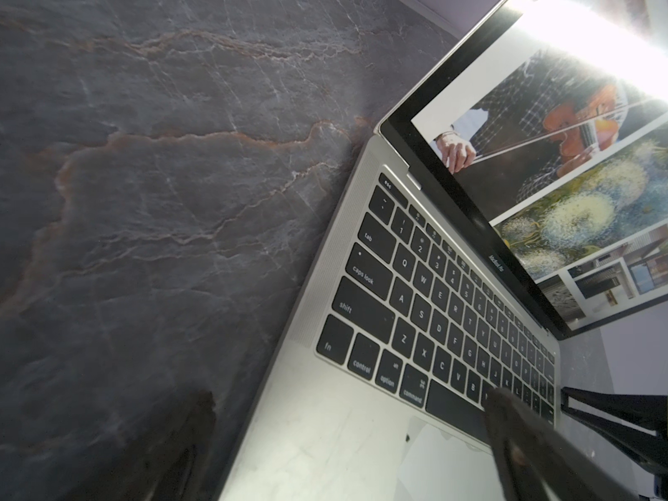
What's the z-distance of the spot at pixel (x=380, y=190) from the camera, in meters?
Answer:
Close to 0.163 m.
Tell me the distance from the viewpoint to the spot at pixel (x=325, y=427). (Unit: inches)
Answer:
That's 4.8 in.
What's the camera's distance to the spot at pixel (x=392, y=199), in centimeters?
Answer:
About 16.8 cm.
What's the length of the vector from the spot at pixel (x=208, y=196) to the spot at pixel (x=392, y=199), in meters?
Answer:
It comes to 0.102 m.
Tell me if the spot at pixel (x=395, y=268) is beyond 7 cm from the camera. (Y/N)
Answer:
Y.
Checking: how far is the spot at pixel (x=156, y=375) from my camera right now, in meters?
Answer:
That's 0.094 m.
